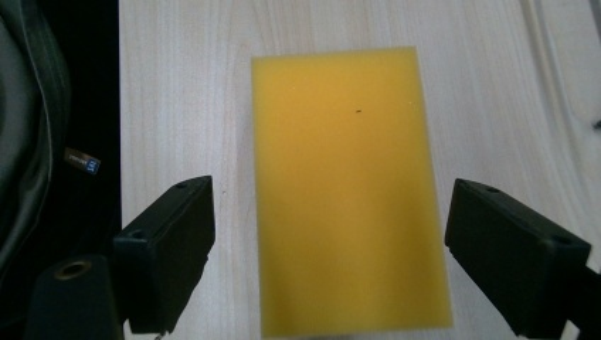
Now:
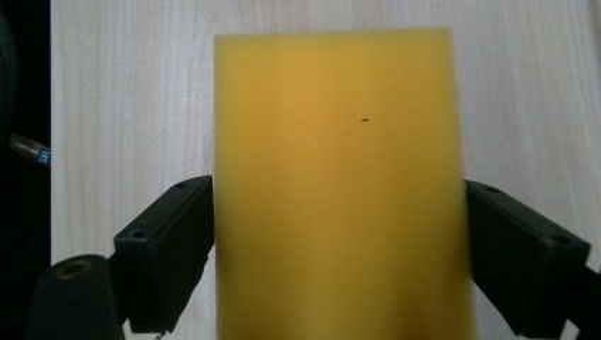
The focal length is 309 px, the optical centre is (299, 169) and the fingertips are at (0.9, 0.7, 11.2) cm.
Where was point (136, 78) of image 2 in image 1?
[184, 91]
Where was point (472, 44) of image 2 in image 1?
[439, 58]
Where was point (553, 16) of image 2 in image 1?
[499, 35]
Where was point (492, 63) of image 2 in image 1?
[455, 71]
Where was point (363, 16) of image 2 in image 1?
[355, 40]
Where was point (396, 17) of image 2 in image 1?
[380, 40]
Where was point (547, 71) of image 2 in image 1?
[498, 76]
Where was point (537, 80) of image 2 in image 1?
[490, 82]
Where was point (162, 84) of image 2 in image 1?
[204, 95]
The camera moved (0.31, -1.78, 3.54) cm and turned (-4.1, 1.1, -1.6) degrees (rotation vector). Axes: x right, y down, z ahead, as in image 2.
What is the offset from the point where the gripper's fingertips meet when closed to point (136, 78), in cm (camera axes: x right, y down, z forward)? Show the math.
Same point in image 1: (184, 91)
Lens distortion: small
With the camera's turn undone = (184, 91) rotated by (4.1, -1.1, 1.6) degrees = (177, 63)
Shift in x = 177 - 136 = 41 px
Pixels from centre = 177 - 299 = -122 px
Depth = (focal length * move right - pixels from centre * move ahead) / shift = (309 * 0.31 - (-122) * 3.54) / 41 = (95.79 - (-431.88)) / 41 = 527.67 / 41 = 12.9 cm
Right of the camera = (x - centre x) * depth / focal length = (136 - 299) * 12.9 / 309 = -6.8 cm
Down from the camera = (y - centre y) * depth / focal length = (78 - 169) * 12.9 / 309 = -3.8 cm
Offset = (right, down, depth) - fingertips = (-6.8, -3.8, 12.9) - (0.9, 0.7, 11.2) = (-7.7, -4.5, 1.7) cm
Between the fingers? no
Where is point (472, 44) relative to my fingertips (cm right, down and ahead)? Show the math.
Same point in image 1: (439, 58)
Lens distortion: small
With the camera's turn undone = (439, 58) rotated by (4.1, -1.1, 1.6) degrees = (439, 37)
Shift in x = 439 - 472 = -33 px
Pixels from centre = 439 - 299 = 140 px
Depth = (focal length * move right - pixels from centre * move ahead) / shift = (309 * 0.31 - 140 * 3.54) / (-33) = (95.79 - 495.6) / (-33) = -399.81 / (-33) = 12.1 cm
Right of the camera = (x - centre x) * depth / focal length = (472 - 299) * 12.1 / 309 = 6.8 cm
Down from the camera = (y - centre y) * depth / focal length = (44 - 169) * 12.1 / 309 = -4.9 cm
Offset = (right, down, depth) - fingertips = (6.8, -4.9, 12.1) - (0.9, 0.7, 11.2) = (5.9, -5.6, 0.9) cm
Between the fingers? no
